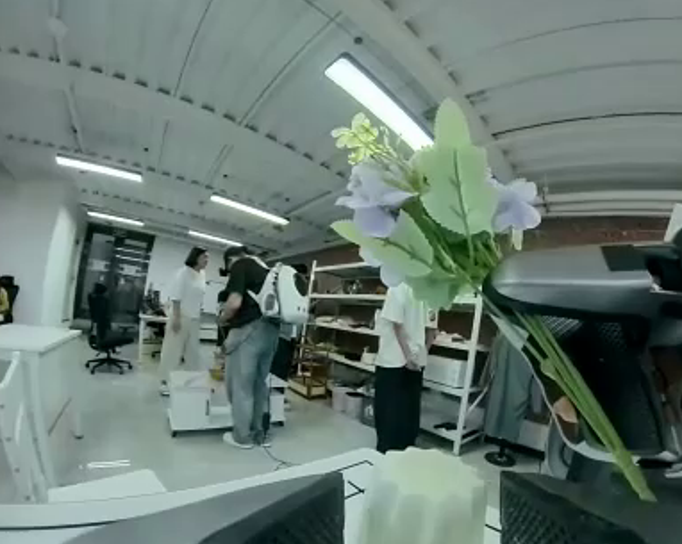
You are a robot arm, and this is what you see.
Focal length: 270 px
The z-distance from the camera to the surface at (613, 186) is 188.8 cm.
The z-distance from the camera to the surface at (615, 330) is 8.4 cm.
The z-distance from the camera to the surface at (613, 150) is 154.9 cm.
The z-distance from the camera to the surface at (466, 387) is 193.6 cm.
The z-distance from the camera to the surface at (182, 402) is 190.8 cm.
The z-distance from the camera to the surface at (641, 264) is 7.4 cm.
